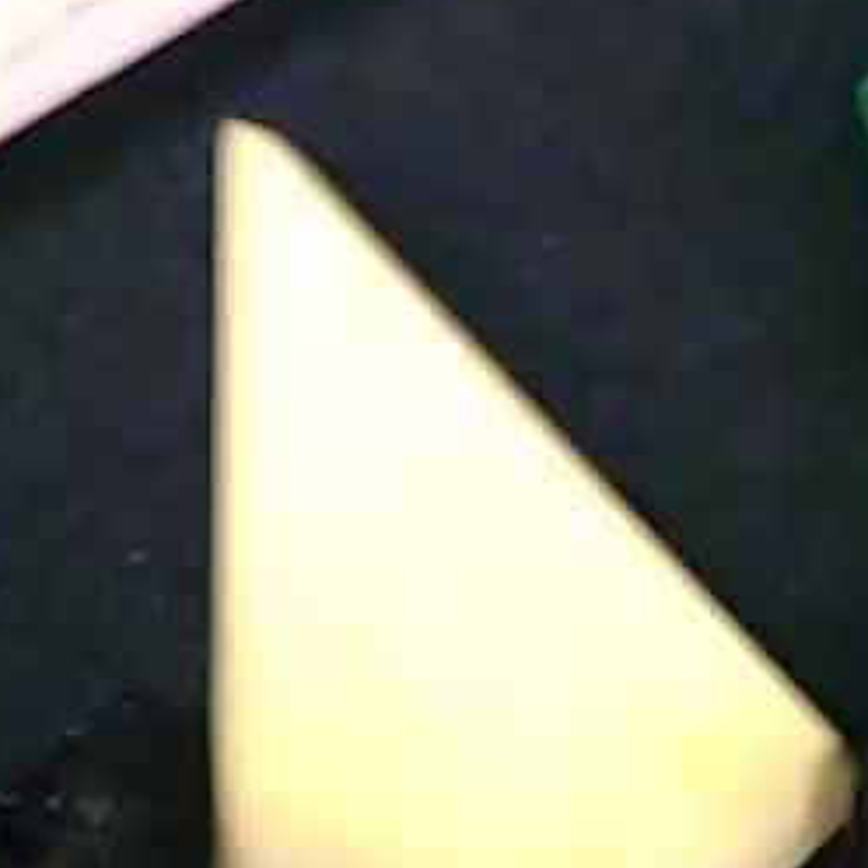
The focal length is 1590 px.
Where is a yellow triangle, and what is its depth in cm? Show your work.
Position in the image: (467, 817)
Opposite edges: (214, 743), (840, 748)
Size in pixels = √((840 − 214)² + (748 − 743)²) = 626 px
Real size ≈ 4.5 cm
Depth = focal length × real size ÷ size in pixels = 1590 × 4.5 ÷ 626 = 11.4 cm
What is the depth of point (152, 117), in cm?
10.1
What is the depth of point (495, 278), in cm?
10.5
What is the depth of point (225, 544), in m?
0.11
